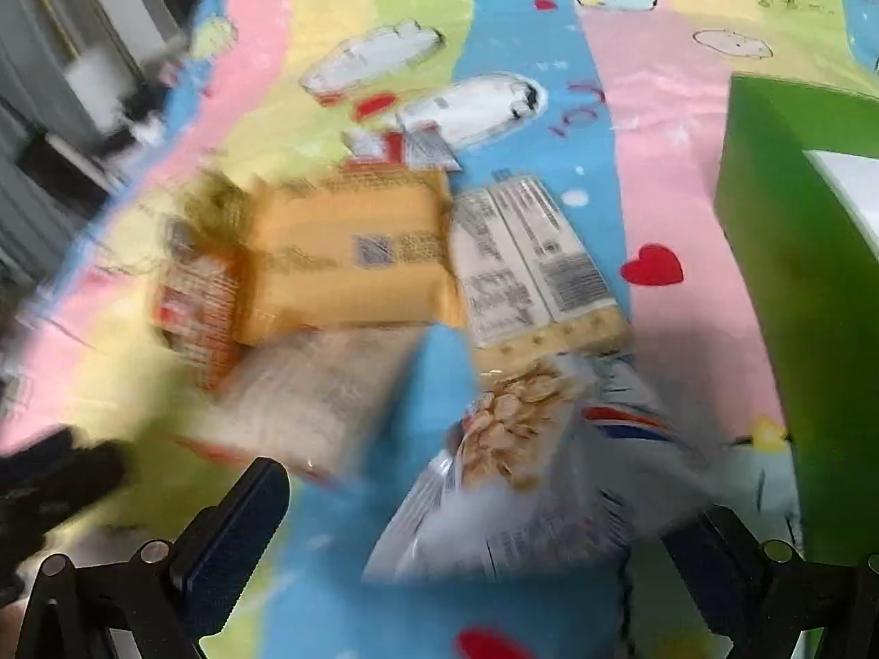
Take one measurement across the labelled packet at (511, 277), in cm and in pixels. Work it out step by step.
Real span ≈ 5.0 cm
Edges: (461, 291), (589, 257)
Apparent span = sqrt((589 - 461)^2 + (291 - 257)^2) = 132 px
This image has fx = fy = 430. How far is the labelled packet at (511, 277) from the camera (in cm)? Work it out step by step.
Distance from the camera = focal length * real span / apparent span = 430 * 5.0 / 132 = 16.3 cm
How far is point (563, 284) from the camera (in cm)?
14.9
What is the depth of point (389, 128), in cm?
27.6
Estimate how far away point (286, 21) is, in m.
0.416
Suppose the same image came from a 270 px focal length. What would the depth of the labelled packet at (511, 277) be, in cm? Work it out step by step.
Distance from the camera = focal length * real span / apparent span = 270 * 5.0 / 132 = 10.2 cm
